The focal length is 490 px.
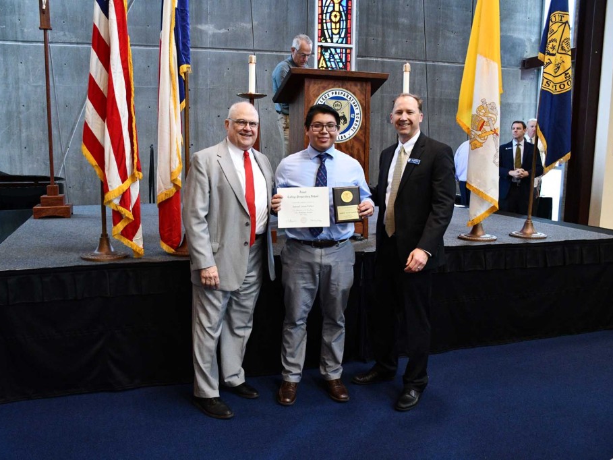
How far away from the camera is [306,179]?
98.4 inches

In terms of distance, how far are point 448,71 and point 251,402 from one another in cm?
736

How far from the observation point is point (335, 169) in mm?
2519

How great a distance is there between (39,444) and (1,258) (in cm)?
119

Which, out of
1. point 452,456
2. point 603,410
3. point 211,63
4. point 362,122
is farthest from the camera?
point 211,63

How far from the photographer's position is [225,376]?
2611 mm

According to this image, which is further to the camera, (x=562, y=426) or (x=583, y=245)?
(x=583, y=245)

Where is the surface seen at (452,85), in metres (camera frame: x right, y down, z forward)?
(2.53, -2.49, 8.49)

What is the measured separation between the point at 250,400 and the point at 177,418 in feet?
1.30

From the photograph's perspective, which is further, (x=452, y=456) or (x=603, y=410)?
(x=603, y=410)

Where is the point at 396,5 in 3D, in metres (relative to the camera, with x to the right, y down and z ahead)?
(1.48, -3.71, 8.08)

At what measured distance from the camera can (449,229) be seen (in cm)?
424

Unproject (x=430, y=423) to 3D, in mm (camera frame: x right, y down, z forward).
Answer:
(616, 959, 2435)

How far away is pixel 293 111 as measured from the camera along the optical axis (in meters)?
3.85

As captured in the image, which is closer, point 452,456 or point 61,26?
point 452,456

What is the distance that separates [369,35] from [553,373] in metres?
6.38

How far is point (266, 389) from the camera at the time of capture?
2.78 meters

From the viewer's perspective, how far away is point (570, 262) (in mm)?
3660

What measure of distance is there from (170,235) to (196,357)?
3.02ft

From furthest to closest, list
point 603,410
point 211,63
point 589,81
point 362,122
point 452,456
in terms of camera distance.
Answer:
point 211,63
point 589,81
point 362,122
point 603,410
point 452,456

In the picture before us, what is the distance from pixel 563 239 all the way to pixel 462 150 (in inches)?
115

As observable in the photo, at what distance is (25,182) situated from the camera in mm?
5634

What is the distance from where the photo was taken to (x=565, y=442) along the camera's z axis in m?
2.28
